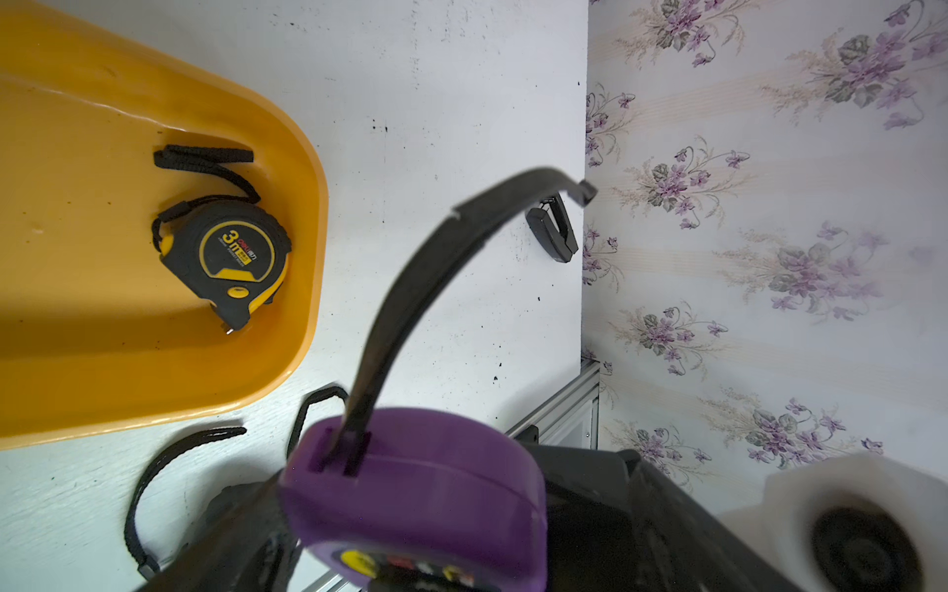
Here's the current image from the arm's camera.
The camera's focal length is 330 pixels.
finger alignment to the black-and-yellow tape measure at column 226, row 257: left: 146 millimetres; up: 15 millimetres
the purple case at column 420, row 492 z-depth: 78 millimetres
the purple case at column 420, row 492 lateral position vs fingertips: left: 11 millimetres
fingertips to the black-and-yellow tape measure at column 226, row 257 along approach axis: 126 millimetres
